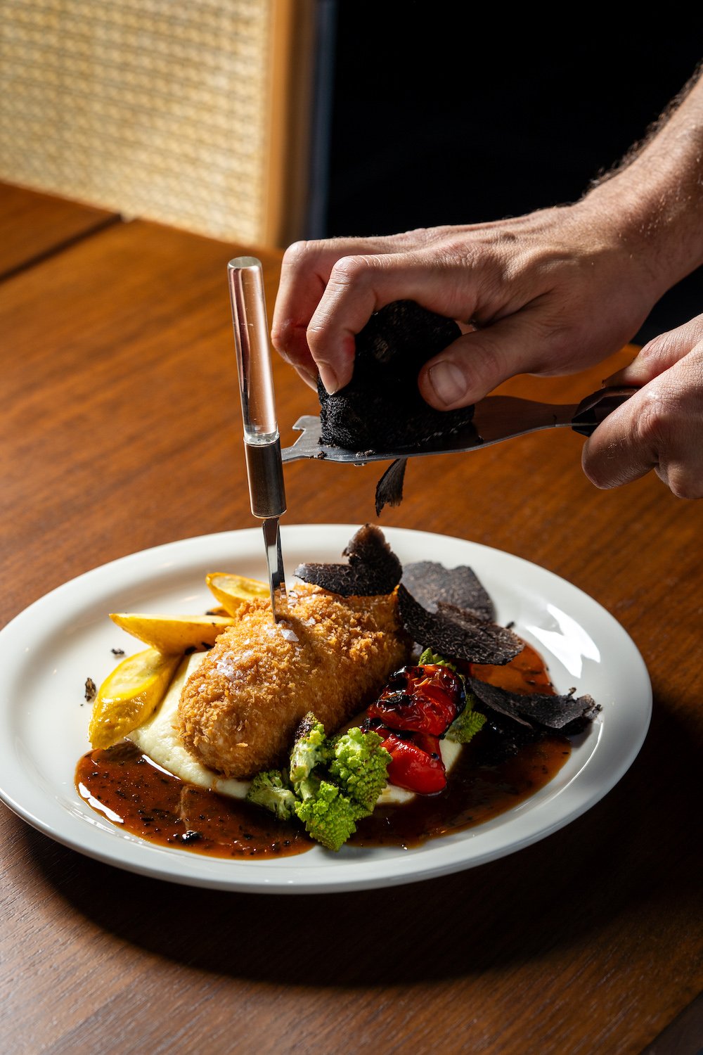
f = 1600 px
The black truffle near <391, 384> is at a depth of 29in.
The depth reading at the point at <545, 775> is 28in.
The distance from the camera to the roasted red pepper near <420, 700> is 28in.
